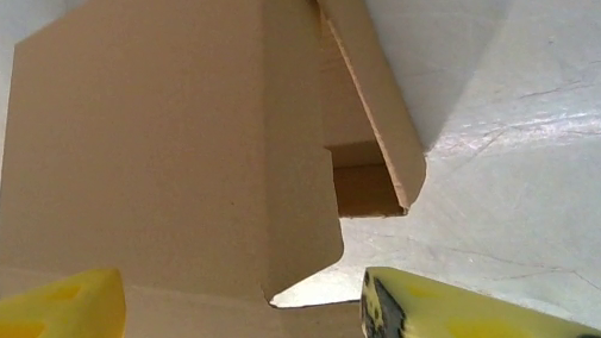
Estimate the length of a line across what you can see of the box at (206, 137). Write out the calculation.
True span ≈ 24.3 cm
Edge pixels: (7, 117), (424, 159)
Apparent span = √((424 - 7)² + (159 - 117)²) = 419 px
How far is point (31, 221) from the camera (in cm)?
25.1
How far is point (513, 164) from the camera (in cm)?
21.3
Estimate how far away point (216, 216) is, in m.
0.16
